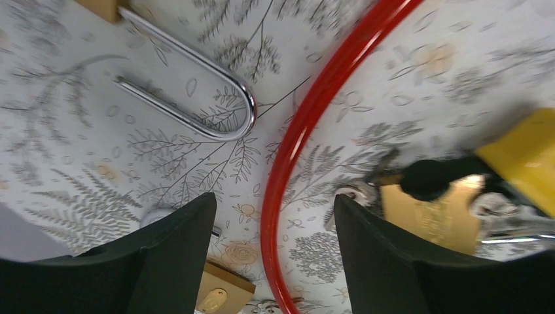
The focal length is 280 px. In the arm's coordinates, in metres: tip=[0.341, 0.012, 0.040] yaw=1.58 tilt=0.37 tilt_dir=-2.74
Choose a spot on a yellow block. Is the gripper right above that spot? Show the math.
Yellow block: at (519, 156)
Where the gripper would land: (280, 172)
Gap right in the image ~ 0.109 m
Gap up in the image ~ 0.030 m
Image right, in the arm's axes = (cos(yaw), sin(yaw)) = (cos(1.58), sin(1.58)) = (-0.009, 1.000)
Image up, in the arm's axes = (-sin(yaw), cos(yaw)) = (-1.000, -0.009)
Move = gap right * image right + gap up * image up = 0.109 * (-0.009, 1.000) + 0.030 * (-1.000, -0.009) = (-0.031, 0.109) m
New position = tip + move = (0.341, 0.012) + (-0.031, 0.109) = (0.310, 0.121) m
Length of the move = sqrt((-0.031)**2 + 0.109**2) = 0.113 m
Lined up (within 0.02 m)? 0.113 >= 0.02, so no
